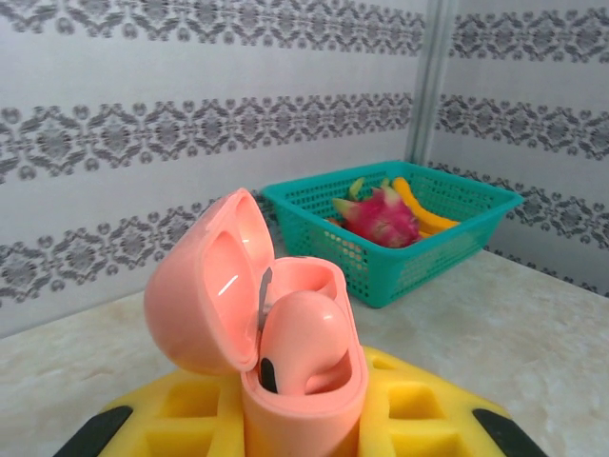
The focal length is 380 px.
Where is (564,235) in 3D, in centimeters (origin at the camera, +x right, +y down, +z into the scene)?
(44.7, 0.7, 62.1)

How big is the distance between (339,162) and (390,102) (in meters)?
0.159

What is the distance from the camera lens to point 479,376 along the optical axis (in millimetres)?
384

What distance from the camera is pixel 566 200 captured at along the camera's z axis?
1.990ft

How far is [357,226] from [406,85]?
0.338m

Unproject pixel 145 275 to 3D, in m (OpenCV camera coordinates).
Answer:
(-0.202, 0.058, 0.494)

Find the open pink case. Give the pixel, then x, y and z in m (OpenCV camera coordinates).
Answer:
[291,362], at (-0.001, 0.021, 0.060)

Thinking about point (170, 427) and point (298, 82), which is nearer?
point (170, 427)

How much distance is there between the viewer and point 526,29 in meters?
0.591

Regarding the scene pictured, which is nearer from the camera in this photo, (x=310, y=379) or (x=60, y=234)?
(x=310, y=379)

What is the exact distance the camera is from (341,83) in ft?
1.982

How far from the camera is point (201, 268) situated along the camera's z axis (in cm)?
5.5

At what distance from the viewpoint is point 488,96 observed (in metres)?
0.660

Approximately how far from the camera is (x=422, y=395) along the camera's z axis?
68 millimetres

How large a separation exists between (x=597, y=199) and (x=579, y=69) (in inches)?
7.80

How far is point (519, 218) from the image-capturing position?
0.671m

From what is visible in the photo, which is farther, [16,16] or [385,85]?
[385,85]

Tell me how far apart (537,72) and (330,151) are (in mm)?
353
